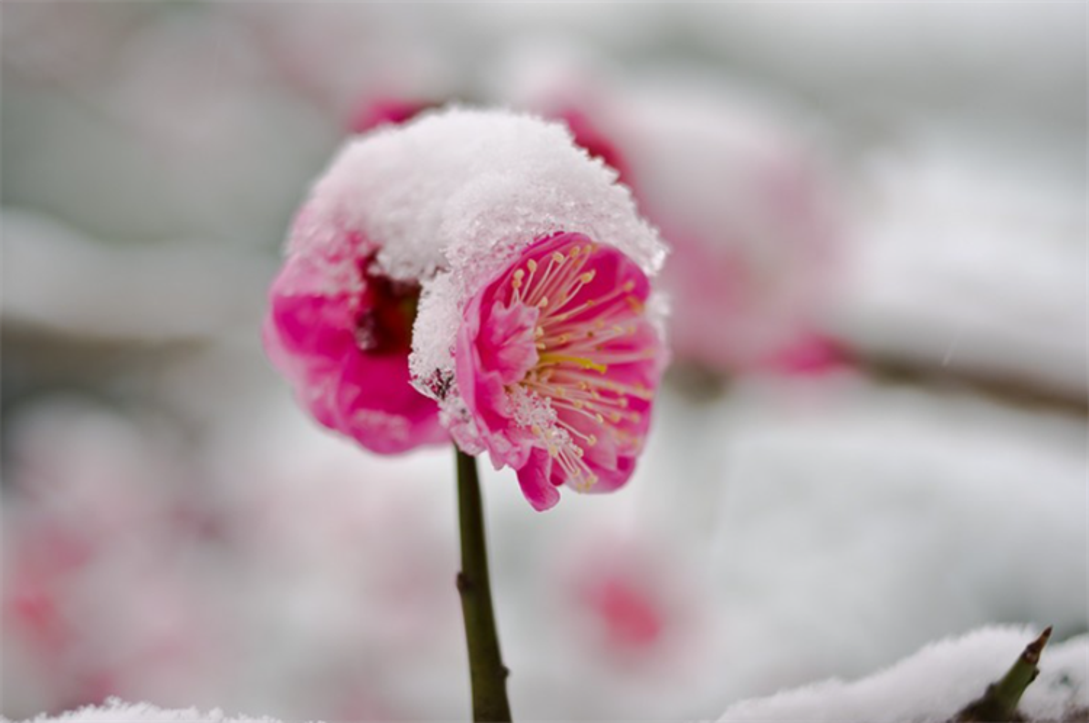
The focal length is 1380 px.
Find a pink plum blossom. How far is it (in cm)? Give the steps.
Location: (562, 366)
Endpoints: (551, 505), (565, 233)
Size in pixels = √((565 − 551)² + (505 − 233)²) = 272 px
Actual size ≈ 2.3 cm
Depth = focal length × actual size ÷ size in pixels = 1380 × 2.3 ÷ 272 = 11.7 cm
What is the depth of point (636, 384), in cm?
12.1
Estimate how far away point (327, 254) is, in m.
0.12
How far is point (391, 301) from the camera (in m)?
0.12
